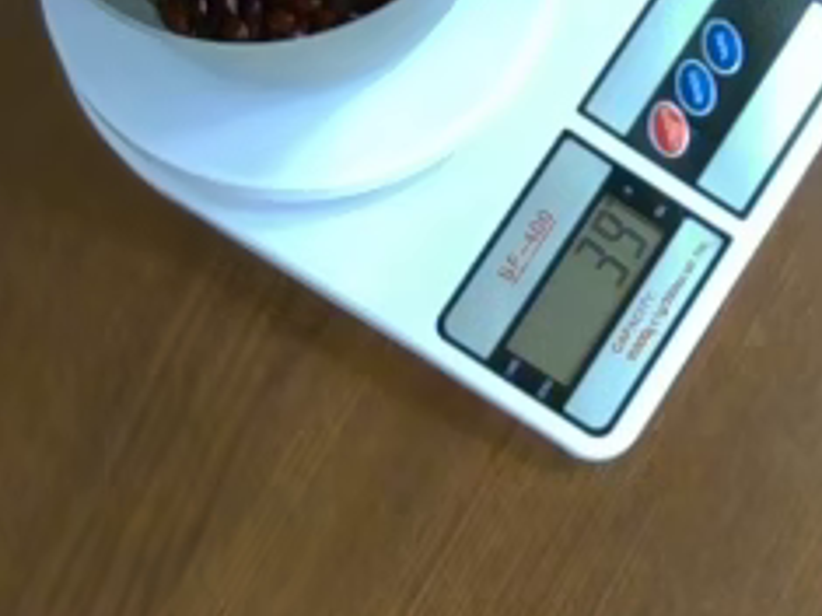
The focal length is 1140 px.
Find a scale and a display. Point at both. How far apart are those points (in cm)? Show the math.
Scale: pixel (519, 194), depth ≈ 31.3 cm
Display: pixel (617, 239), depth ≈ 31.4 cm
Offset across the image ≈ 3.0 cm
Depth offset = 31.4 - 31.3 = 0.1 cm
Straight-line distance = √(offset across the image² + depth offset²) = √(3.0² + 0.1²) = 3.0 cm
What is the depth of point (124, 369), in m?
0.332
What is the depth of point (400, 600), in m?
0.320
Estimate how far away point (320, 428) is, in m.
0.328
